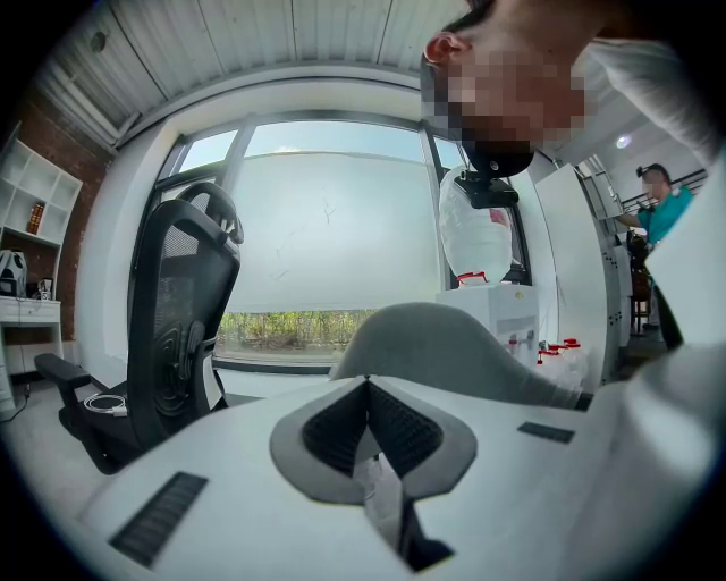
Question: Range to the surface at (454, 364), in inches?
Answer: 11.6

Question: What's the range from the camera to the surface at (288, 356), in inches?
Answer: 41.4

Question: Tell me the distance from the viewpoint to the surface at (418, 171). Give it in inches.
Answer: 47.4

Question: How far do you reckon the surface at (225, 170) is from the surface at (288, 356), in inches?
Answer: 58.8

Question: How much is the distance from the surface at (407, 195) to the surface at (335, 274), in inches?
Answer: 31.9

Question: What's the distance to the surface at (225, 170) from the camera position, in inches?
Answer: 37.0

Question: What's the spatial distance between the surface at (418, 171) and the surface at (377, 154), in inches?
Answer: 14.3

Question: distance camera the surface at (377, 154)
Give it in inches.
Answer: 46.1

